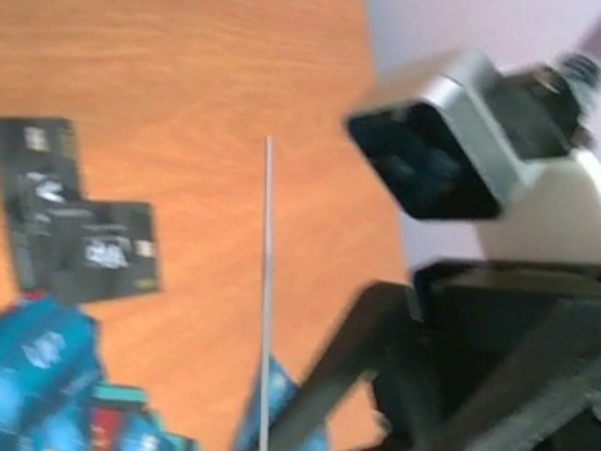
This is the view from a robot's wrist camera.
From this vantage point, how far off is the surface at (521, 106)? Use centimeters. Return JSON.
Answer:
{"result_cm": 18.8}
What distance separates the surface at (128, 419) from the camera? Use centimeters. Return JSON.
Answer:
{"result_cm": 39.1}
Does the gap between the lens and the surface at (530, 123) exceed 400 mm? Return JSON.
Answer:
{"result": false}
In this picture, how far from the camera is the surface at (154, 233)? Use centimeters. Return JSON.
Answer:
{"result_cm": 43.6}
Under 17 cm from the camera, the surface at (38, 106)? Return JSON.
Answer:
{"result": false}
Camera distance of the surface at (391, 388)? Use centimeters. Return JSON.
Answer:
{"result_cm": 23.0}
